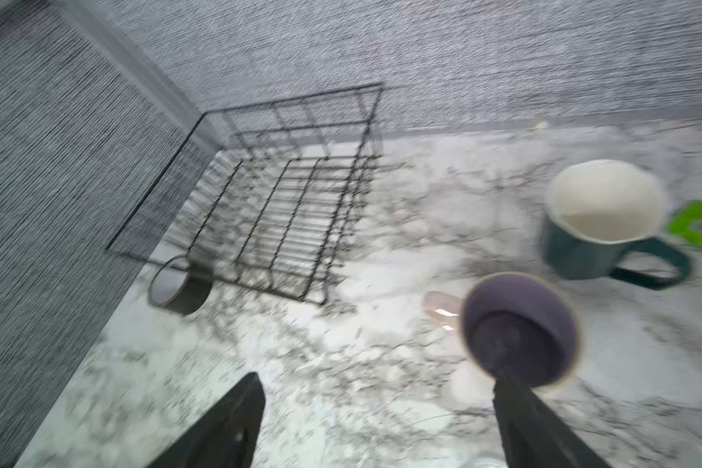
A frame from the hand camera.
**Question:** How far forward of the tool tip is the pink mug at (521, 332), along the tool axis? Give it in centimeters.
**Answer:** 17 centimeters.

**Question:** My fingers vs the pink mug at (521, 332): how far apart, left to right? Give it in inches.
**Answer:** Right by 6 inches.

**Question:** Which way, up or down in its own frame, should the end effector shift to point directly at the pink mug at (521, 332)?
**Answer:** Down.

